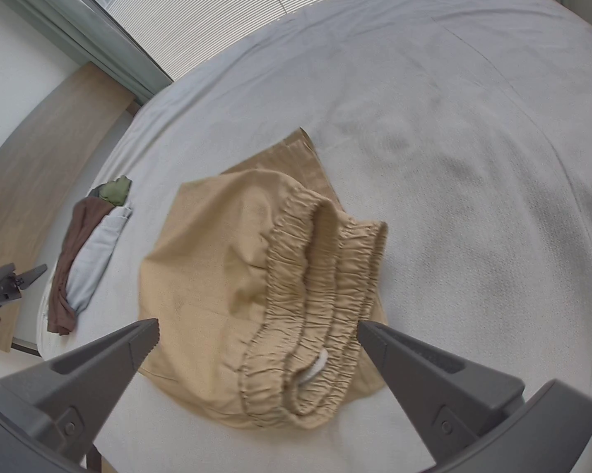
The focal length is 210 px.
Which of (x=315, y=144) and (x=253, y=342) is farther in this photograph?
(x=315, y=144)

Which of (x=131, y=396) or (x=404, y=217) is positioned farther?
(x=131, y=396)

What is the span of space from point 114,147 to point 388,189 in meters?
1.314

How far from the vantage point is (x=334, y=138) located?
8.95 inches

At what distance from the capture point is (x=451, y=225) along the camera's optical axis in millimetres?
145

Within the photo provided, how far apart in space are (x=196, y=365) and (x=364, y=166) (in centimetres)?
21.4

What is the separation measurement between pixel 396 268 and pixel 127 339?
0.164 m

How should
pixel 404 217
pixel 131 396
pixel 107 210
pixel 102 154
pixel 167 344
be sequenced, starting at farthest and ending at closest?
pixel 102 154, pixel 107 210, pixel 131 396, pixel 404 217, pixel 167 344

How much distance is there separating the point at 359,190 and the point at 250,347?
6.08 inches

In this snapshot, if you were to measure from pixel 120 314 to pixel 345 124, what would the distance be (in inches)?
16.80

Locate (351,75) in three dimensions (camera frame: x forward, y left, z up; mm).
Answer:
(270, -93, 237)

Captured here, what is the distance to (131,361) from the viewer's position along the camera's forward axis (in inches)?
2.29

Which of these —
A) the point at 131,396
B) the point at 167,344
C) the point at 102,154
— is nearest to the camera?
the point at 167,344

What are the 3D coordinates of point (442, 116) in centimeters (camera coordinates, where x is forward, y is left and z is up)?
(17.9, -15.4, 11.5)

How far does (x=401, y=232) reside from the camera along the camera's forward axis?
0.161 metres

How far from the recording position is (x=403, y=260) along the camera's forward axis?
0.503 ft

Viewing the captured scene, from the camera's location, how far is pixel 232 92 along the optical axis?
0.416 meters

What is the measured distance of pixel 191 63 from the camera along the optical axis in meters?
0.892

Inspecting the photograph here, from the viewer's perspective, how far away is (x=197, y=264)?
200mm

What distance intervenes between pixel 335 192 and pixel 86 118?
1.328m

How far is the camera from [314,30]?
415 millimetres

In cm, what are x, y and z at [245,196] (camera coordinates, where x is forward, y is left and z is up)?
(19.4, 4.7, 3.7)

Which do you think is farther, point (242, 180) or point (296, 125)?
point (296, 125)
